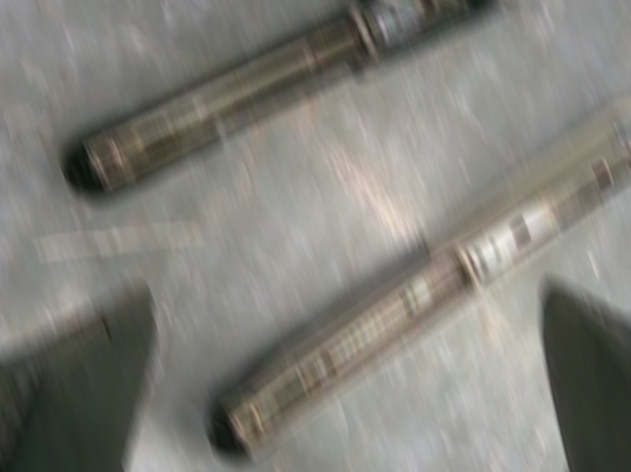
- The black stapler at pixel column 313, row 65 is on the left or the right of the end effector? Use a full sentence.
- It's left for the black stapler at pixel column 313, row 65.
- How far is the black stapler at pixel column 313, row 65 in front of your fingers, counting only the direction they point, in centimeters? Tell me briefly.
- Something like 16.3 centimetres.
